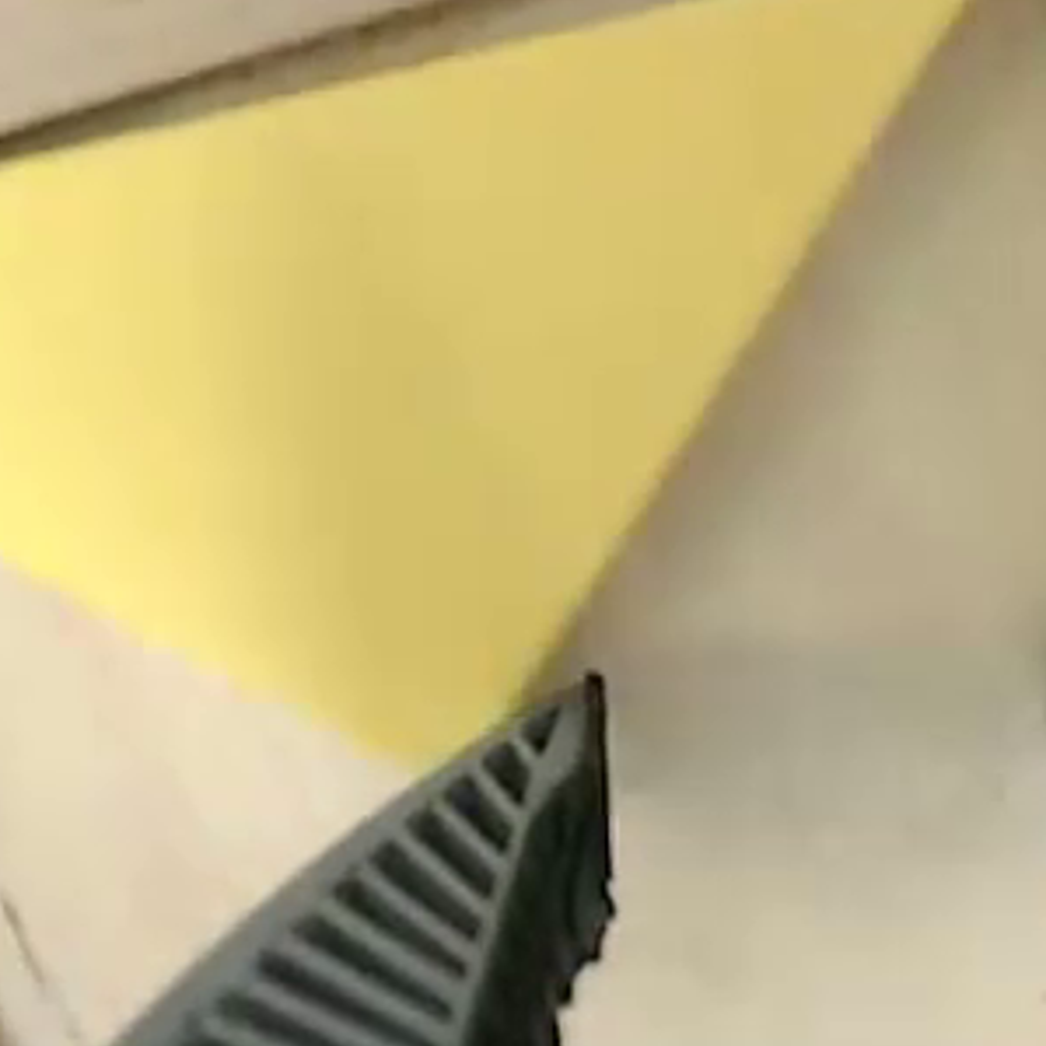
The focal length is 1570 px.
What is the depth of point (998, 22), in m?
0.108
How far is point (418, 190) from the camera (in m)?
0.099
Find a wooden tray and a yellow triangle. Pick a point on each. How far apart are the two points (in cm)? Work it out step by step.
Wooden tray: at (1012, 449), depth ≈ 11.8 cm
Yellow triangle: at (320, 379), depth ≈ 10.3 cm
Difference across the image ≈ 4.8 cm
Depth difference = 11.8 - 10.3 = 1.5 cm
Total distance = sqrt(difference across the image^2 + depth difference^2) = sqrt(4.8^2 + 1.5^2) = 5.0 cm
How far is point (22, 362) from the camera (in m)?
0.102
